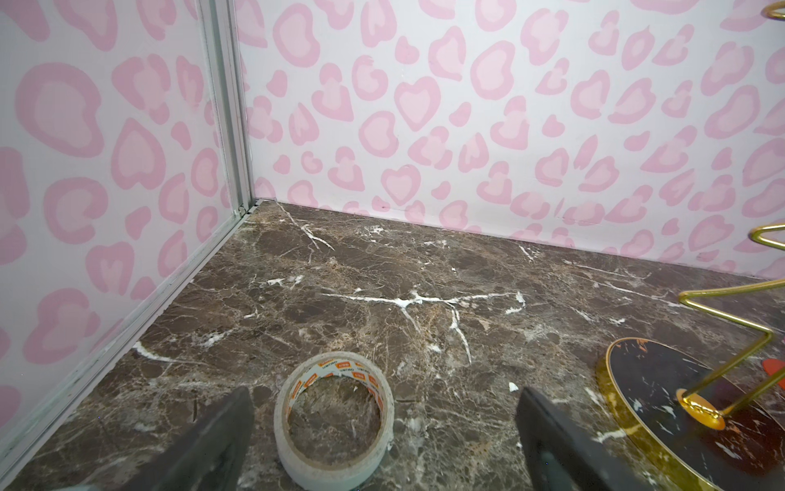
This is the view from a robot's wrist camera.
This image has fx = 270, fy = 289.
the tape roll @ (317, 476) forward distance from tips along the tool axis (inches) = 1.5
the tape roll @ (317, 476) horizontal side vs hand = left
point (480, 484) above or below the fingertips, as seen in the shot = below
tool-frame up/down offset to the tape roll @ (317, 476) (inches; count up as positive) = -4.7
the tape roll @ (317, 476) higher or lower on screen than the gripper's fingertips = lower
